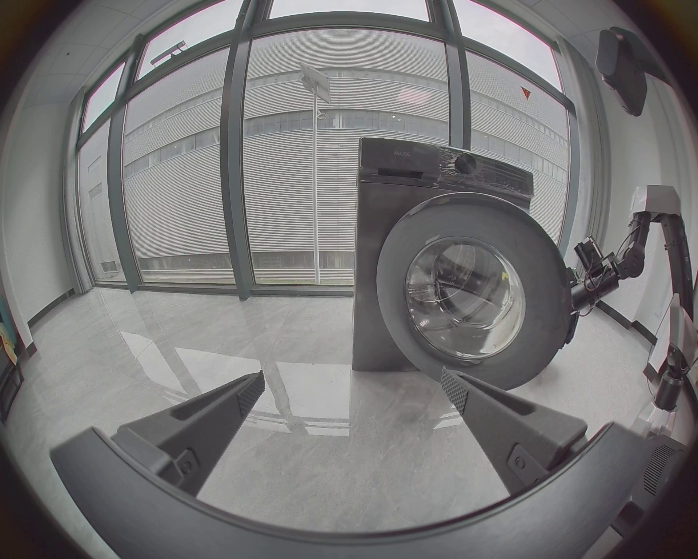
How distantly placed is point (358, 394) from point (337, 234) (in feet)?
3.191

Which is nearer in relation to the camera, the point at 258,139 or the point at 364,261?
the point at 364,261

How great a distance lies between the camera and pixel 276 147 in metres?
1.031

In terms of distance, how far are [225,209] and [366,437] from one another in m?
1.396

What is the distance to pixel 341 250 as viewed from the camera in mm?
1316

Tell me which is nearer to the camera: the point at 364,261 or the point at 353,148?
the point at 364,261

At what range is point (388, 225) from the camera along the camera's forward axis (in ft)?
1.666

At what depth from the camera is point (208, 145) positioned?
38.14 inches

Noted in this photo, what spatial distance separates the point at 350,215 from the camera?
3.999 feet

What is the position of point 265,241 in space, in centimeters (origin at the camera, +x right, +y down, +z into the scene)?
(-60.3, -27.0, 128.9)

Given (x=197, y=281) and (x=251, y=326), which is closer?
(x=251, y=326)

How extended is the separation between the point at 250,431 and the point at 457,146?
175.5 cm

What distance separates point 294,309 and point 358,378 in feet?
2.148

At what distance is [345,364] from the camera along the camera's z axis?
2.622 ft

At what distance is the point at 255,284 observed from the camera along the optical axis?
1406mm

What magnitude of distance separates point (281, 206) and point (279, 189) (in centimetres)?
11.3

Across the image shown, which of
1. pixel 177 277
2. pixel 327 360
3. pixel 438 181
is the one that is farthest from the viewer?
pixel 177 277

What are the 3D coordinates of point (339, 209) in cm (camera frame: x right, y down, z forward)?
(-6.3, -46.0, 120.6)

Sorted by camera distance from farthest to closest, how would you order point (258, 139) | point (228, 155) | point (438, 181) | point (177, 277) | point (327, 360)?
point (177, 277) > point (258, 139) > point (228, 155) > point (327, 360) > point (438, 181)

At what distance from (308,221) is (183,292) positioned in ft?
4.293

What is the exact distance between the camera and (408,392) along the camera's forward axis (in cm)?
66.0

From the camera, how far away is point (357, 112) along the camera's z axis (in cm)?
94.4

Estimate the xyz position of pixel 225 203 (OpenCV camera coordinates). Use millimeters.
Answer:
(-789, -483, 1030)
